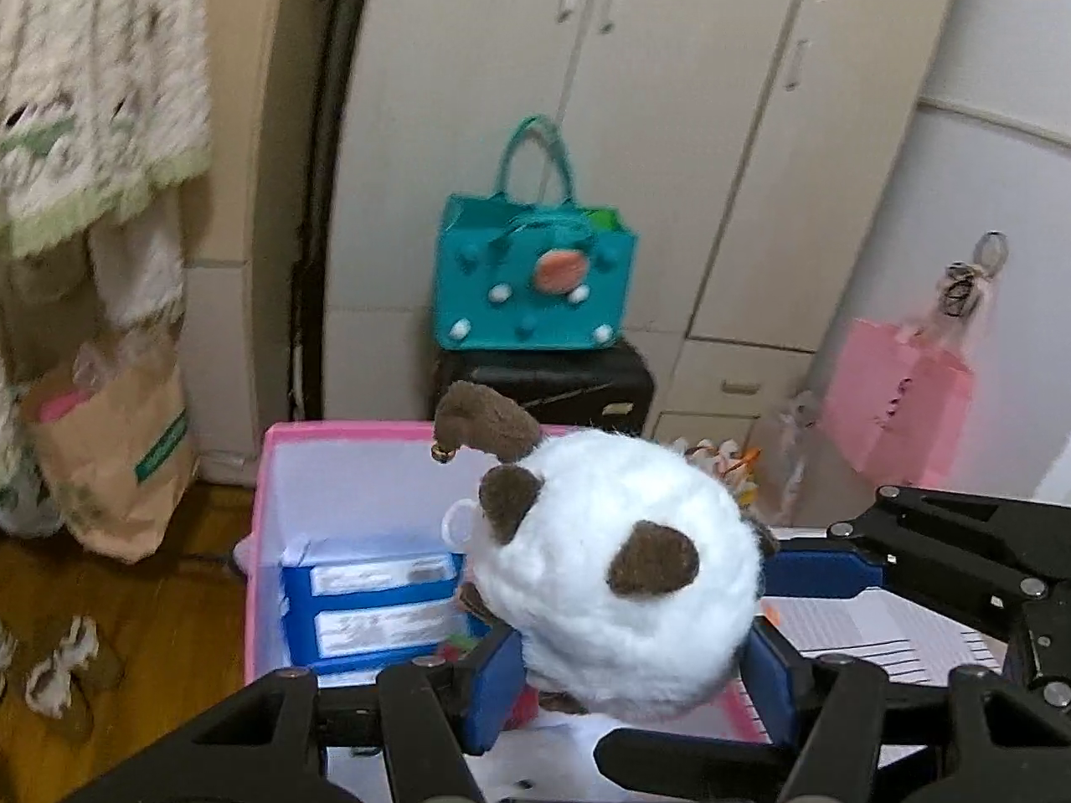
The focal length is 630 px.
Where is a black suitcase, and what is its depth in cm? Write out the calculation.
Location: (553, 388)
Edge pixels: (435, 365), (655, 390)
Span in the image = √((655 - 435)² + (390 - 365)²) = 221 px
Real span ≈ 36.1 cm
Distance = focal length × real span / span in the image = 630 × 36.1 / 221 = 102.9 cm
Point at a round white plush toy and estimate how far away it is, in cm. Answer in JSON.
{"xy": [628, 573], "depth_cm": 13.1}
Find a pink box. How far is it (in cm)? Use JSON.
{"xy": [343, 447], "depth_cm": 34.3}
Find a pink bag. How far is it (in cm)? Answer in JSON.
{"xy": [904, 405], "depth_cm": 103.7}
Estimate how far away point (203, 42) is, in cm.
59.6
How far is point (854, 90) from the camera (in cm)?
98.0
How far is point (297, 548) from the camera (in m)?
0.368
